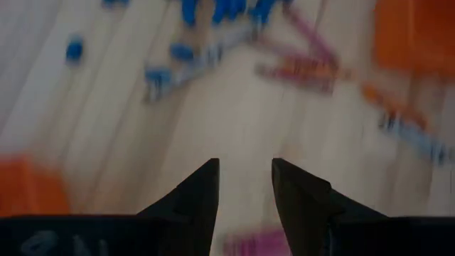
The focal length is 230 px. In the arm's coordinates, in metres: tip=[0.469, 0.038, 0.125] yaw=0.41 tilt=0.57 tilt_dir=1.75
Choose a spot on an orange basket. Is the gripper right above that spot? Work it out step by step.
Orange basket: pixel (405, 33)
Spot straight below the gripper: (221, 174)
Offset right in the picture ~ 0.173 m
Offset up in the picture ~ 0.134 m
Picture right, in the arm's axes = (cos(yaw), sin(yaw)) = (cos(0.41), sin(0.41)) = (0.917, 0.399)
Picture up, in the arm's axes = (-sin(yaw), cos(yaw)) = (-0.399, 0.917)
Move = offset right * picture right + offset up * picture up = 0.173 * (0.917, 0.399) + 0.134 * (-0.399, 0.917) = (0.105, 0.192) m
New position = tip + move = (0.469, 0.038) + (0.105, 0.192) = (0.574, 0.230) m
Distance to move = sqrt(0.105**2 + 0.192**2) = 0.219 m
Lined up (within 0.02 m)? 0.219 >= 0.02, so no
